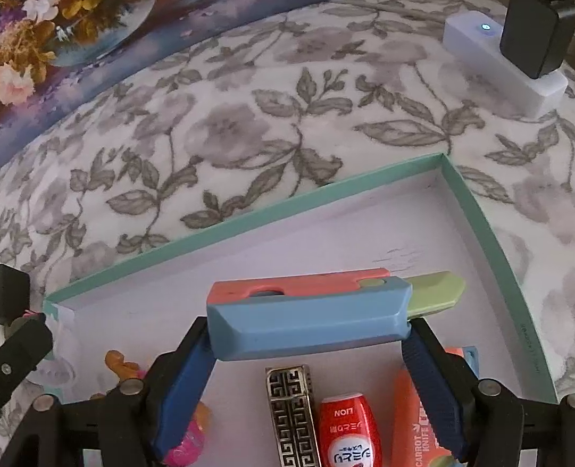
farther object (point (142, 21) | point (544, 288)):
point (142, 21)
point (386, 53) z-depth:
250 mm
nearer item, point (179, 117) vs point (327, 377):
point (327, 377)
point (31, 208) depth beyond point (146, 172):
42 mm
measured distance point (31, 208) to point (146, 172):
191 mm
